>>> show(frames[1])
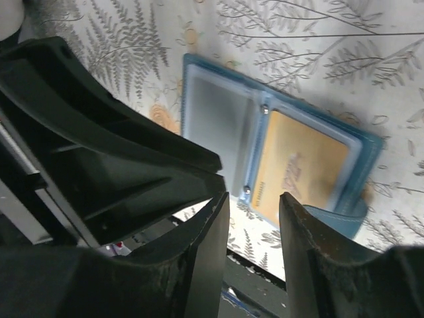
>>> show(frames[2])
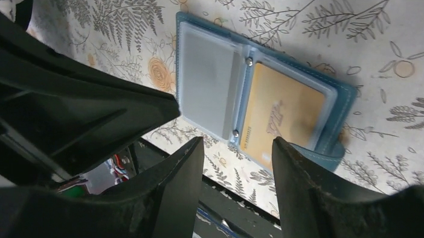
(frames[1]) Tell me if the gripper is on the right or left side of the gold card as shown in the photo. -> Left.
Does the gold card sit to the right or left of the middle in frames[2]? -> Right.
